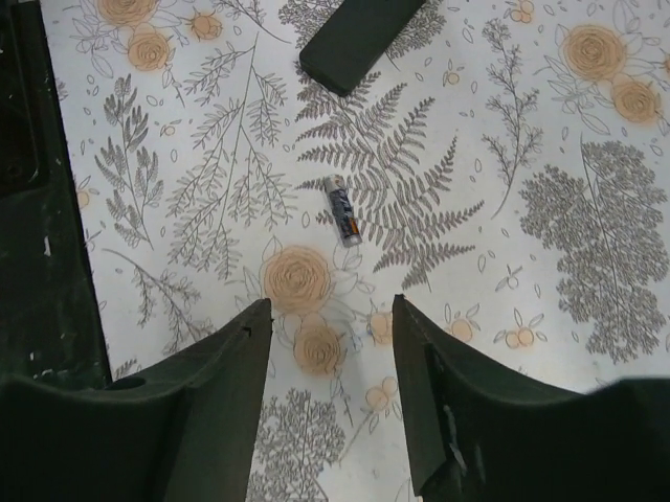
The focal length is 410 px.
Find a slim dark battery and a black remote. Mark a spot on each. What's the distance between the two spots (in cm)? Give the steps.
Slim dark battery: pixel (340, 206), depth ≈ 24.2 cm
Black remote: pixel (342, 51), depth ≈ 24.6 cm
Difference in the image plane ≈ 9.4 cm
Depth difference = 24.6 - 24.2 = 0.4 cm
Distance = √(difference in the image plane² + depth difference²) = √(9.4² + 0.4²) = 9.4 cm
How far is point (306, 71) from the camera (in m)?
0.25
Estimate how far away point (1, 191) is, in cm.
24.4
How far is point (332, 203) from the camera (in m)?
0.24
